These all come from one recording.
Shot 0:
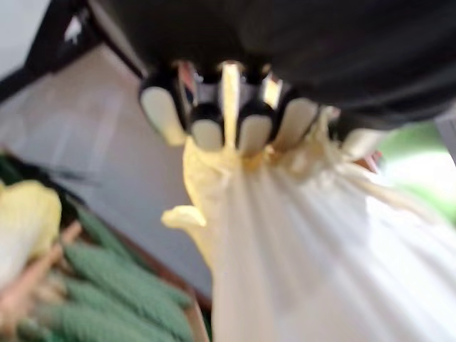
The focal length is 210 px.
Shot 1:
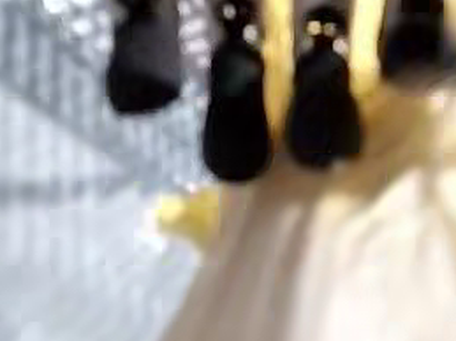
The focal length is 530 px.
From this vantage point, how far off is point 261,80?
4.5 in
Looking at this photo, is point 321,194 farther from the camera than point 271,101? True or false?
False
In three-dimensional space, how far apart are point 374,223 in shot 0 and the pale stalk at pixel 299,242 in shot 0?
1.3 in
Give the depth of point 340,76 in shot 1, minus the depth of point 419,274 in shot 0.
1.2 in
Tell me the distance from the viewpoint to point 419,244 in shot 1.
3.1 in
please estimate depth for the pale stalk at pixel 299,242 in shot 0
3.2 in
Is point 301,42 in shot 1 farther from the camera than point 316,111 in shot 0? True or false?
True
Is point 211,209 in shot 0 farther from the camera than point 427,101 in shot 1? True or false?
True
